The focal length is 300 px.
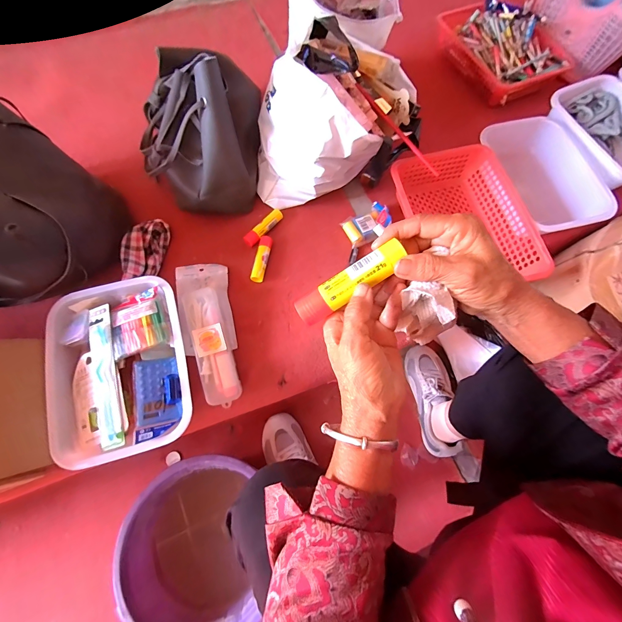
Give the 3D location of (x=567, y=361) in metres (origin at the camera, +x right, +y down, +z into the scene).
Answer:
(0.221, 0.043, 0.257)

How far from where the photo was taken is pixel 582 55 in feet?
2.551

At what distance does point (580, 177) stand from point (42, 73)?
1453mm

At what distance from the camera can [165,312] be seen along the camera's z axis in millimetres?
526

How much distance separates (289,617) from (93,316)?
1.694 feet

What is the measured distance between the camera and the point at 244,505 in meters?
0.283

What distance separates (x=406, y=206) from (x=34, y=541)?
3.401 ft

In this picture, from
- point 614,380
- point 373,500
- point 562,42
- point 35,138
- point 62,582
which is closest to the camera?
point 373,500

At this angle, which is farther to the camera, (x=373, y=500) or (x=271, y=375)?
(x=271, y=375)

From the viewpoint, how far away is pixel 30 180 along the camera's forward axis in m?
0.499

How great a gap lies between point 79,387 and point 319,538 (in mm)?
496

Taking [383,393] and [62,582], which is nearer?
[383,393]

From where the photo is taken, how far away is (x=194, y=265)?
2.038ft

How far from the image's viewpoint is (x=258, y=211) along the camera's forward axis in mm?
678

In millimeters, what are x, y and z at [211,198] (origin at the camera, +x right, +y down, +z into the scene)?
(-201, -229, 606)

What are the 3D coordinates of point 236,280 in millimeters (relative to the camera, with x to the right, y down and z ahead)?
(-153, -64, 614)

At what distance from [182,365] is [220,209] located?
0.331 meters

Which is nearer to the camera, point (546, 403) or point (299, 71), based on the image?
point (546, 403)

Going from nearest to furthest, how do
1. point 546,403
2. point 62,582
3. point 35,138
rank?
point 546,403, point 35,138, point 62,582

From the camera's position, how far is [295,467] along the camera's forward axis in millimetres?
297

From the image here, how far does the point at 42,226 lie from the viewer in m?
0.466

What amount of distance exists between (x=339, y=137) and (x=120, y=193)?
51.0cm

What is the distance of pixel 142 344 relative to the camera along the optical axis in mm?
500
